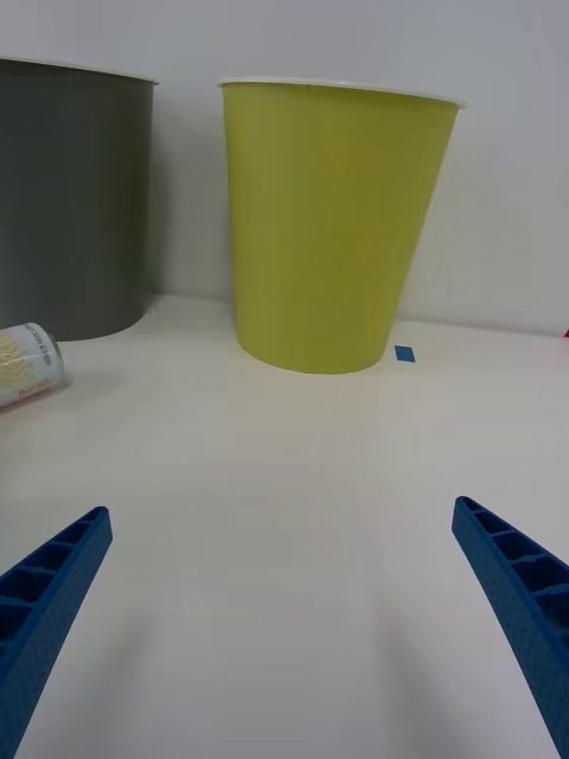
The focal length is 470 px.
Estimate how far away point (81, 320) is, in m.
0.446
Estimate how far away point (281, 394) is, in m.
0.396
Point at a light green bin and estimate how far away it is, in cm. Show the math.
Position in the image: (334, 227)
Endpoints: (318, 374), (340, 86)
Size in the image = √((340 - 318)² + (374 - 86)²) = 289 px
Real size ≈ 22.8 cm
Depth = focal length × real size / size in the image = 470 × 22.8 / 289 = 37.1 cm
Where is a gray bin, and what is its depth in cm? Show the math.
Position in the image: (71, 196)
Endpoints: (77, 69), (77, 339)
Size in the image = 339 - 69 = 270 px
Real size ≈ 22.6 cm
Depth = focal length × real size / size in the image = 470 × 22.6 / 270 = 39.3 cm
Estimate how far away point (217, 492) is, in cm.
28.7
